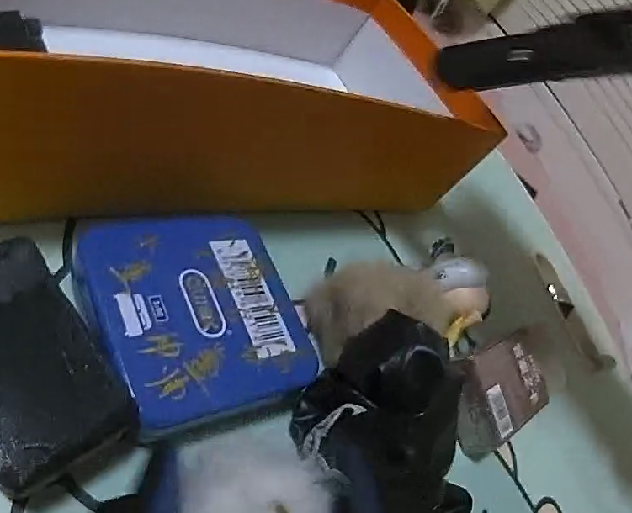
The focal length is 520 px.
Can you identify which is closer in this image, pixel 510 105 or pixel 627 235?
pixel 627 235

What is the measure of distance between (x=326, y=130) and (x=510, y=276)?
0.183 m

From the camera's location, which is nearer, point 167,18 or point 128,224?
point 128,224

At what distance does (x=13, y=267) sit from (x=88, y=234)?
0.095ft

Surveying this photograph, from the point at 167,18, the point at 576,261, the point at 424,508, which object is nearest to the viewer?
the point at 424,508

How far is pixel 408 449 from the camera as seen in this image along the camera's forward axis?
0.422ft

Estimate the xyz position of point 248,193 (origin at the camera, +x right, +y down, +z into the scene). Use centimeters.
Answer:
(-2.5, -2.4, 19.2)

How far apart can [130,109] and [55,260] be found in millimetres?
57

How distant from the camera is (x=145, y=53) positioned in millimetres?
230

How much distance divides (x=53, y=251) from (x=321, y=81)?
20.1 centimetres

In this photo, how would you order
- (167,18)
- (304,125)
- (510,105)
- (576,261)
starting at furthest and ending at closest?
1. (510,105)
2. (576,261)
3. (167,18)
4. (304,125)

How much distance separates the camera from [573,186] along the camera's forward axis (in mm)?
948

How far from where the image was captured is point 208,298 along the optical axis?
147 mm

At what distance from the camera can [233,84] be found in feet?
0.448

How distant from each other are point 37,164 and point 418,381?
0.122 m

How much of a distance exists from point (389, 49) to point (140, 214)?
18.8 cm

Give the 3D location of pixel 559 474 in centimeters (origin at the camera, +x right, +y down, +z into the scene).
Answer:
(12.8, 10.7, 22.8)

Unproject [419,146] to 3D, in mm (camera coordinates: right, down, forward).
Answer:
(43, -46, 209)

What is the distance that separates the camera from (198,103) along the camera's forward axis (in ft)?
0.450

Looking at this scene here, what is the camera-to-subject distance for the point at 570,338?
310 mm

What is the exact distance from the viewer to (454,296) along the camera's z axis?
0.693ft

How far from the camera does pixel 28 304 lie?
0.111 m

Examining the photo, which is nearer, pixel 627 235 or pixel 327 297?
pixel 327 297
